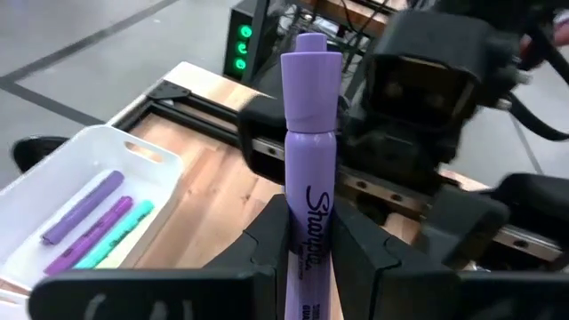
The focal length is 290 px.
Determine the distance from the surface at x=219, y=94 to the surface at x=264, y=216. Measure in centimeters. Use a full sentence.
The straight-line distance between the surface at x=219, y=94 and the surface at x=264, y=216 is 52.6 centimeters.
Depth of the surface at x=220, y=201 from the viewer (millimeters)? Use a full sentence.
The camera sees the surface at x=220, y=201 at a depth of 435 millimeters.
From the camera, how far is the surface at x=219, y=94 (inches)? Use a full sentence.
The surface at x=219, y=94 appears at a camera distance of 22.6 inches.
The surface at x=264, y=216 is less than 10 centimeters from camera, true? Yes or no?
Yes
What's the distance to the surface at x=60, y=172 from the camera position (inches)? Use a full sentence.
The surface at x=60, y=172 appears at a camera distance of 13.5 inches.
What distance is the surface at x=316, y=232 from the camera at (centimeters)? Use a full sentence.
The z-distance from the camera to the surface at x=316, y=232 is 8.7 centimeters.
